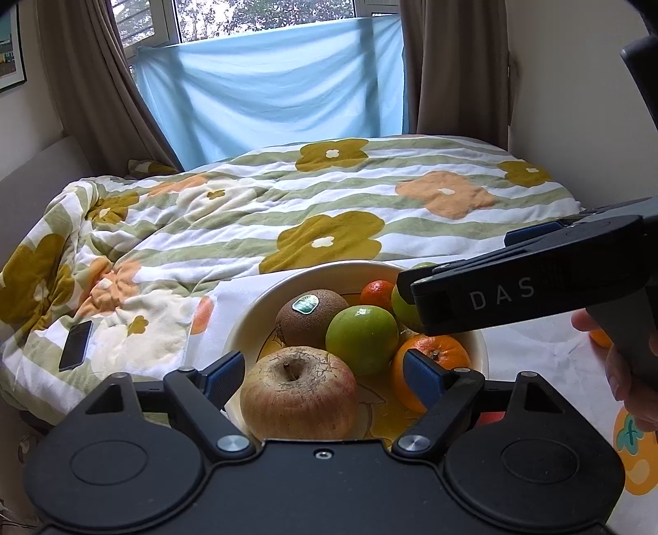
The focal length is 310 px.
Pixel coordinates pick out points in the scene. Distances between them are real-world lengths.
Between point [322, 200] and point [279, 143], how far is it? 76.1 cm
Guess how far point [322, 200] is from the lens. 81.1 cm
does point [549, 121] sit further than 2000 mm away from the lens no
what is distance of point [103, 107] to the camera 100.6 cm
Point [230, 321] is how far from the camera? 28.9 cm
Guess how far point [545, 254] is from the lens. 7.4 cm
